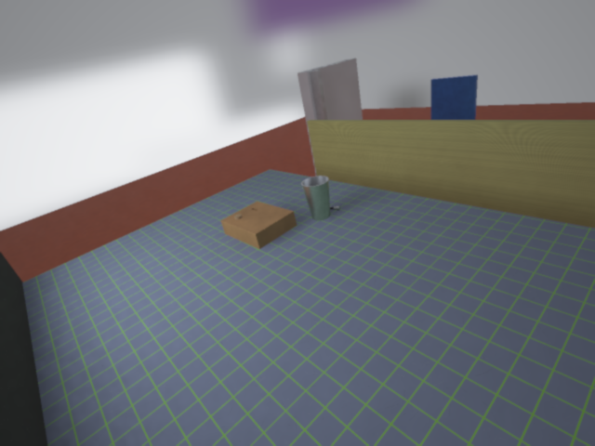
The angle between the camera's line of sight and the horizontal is 27°.
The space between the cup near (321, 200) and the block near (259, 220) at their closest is 4.8cm.
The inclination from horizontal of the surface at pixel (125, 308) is 0°.
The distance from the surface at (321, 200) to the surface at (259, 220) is 18.1cm.
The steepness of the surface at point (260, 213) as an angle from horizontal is 1°.
